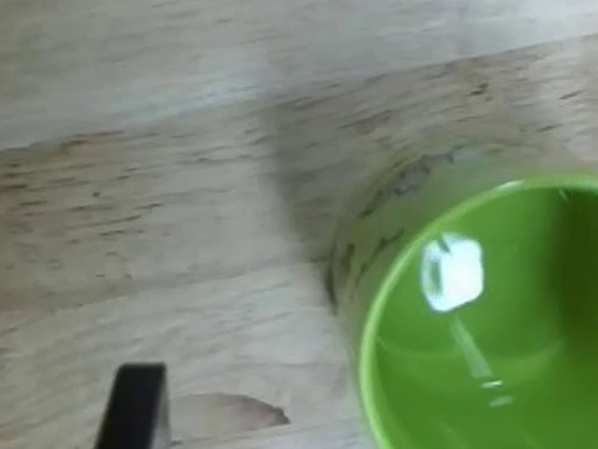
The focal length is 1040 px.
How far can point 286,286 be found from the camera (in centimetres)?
32.2

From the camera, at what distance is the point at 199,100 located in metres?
0.310

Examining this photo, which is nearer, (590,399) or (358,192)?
(590,399)

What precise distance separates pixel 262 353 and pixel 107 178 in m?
0.072

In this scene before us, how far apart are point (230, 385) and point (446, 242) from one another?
0.266ft

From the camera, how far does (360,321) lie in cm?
23.2

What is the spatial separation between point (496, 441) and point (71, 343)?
133 millimetres

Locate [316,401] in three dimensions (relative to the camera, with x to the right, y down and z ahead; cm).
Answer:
(0.5, 5.7, 32.9)

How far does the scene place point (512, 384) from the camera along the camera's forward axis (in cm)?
31.5

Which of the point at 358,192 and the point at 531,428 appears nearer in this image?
the point at 531,428

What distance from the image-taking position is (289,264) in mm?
321

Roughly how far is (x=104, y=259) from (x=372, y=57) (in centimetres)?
10.1

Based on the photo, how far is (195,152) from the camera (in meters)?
0.313

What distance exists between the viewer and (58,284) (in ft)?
1.046

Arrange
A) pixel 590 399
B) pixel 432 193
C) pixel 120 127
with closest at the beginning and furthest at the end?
1. pixel 432 193
2. pixel 590 399
3. pixel 120 127

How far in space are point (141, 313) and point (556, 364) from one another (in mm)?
127

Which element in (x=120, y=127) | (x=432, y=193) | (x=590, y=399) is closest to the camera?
(x=432, y=193)

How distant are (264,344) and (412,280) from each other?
0.164 feet

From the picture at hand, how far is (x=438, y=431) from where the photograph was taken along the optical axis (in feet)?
0.912

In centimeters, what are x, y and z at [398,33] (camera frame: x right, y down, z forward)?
(2.9, -5.5, 30.9)

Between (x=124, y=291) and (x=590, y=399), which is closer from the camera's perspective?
(x=590, y=399)

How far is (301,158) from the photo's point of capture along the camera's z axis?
315mm

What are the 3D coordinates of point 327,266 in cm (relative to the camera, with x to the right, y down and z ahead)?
(0.9, 1.3, 32.1)
